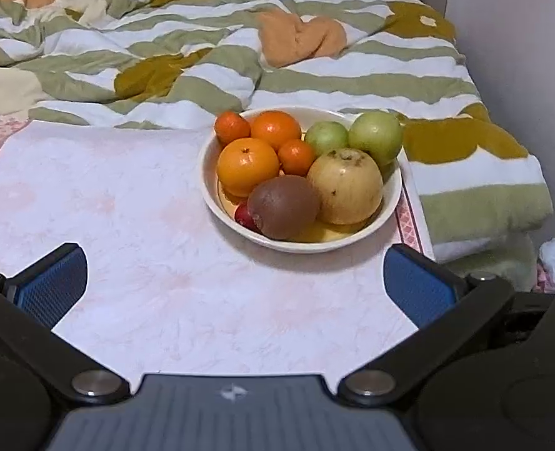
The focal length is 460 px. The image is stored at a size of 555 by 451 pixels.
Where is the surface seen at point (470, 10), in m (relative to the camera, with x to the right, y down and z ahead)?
(0.584, -0.598, 1.181)

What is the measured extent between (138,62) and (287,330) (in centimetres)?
75.7

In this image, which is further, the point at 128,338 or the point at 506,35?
the point at 506,35

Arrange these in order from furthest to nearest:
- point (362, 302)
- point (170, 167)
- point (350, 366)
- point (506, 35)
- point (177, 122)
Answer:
point (506, 35) → point (177, 122) → point (170, 167) → point (362, 302) → point (350, 366)

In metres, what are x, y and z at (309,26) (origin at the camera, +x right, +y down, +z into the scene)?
(0.079, -0.453, 1.004)

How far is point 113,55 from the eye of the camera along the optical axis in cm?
92.0

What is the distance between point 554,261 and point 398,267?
31.32 inches

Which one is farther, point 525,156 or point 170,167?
point 525,156

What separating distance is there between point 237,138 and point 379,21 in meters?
0.80

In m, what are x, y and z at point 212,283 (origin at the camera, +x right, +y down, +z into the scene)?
(-0.055, 0.051, 0.400)

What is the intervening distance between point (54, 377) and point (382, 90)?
3.049 feet

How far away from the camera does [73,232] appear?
1.385 feet

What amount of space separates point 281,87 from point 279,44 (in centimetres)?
11.4

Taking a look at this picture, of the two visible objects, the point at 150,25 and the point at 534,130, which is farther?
the point at 150,25

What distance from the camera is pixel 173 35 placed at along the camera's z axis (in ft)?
3.26

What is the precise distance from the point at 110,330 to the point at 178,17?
0.94m

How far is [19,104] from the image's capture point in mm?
811

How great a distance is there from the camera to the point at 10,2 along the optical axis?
0.98 metres

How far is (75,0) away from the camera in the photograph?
1.07m

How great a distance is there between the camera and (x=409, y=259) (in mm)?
126

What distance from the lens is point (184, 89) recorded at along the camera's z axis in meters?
0.80

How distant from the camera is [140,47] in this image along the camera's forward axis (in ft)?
3.22

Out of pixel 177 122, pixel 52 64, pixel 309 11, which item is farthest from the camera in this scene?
pixel 309 11
